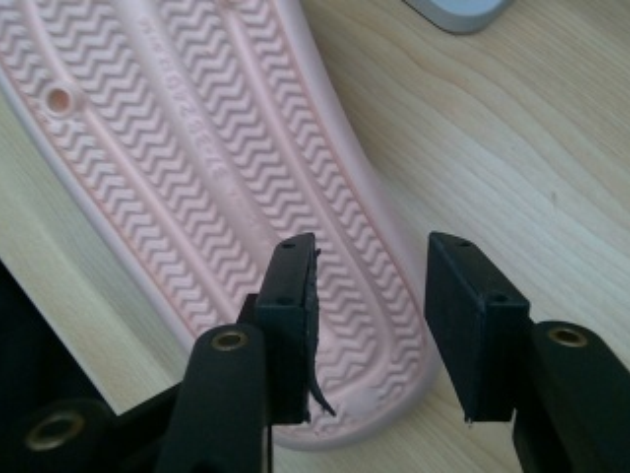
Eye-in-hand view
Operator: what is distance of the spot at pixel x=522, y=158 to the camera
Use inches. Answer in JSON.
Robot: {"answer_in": 8.4}
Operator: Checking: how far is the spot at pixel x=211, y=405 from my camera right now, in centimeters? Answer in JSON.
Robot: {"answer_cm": 5.7}
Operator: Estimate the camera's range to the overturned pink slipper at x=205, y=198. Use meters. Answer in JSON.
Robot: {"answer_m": 0.152}
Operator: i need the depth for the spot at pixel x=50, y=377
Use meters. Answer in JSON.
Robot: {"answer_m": 0.266}
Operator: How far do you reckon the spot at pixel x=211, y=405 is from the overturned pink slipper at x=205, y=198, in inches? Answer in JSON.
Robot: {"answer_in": 4.1}
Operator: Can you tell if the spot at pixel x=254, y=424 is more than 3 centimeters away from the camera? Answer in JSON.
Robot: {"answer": true}
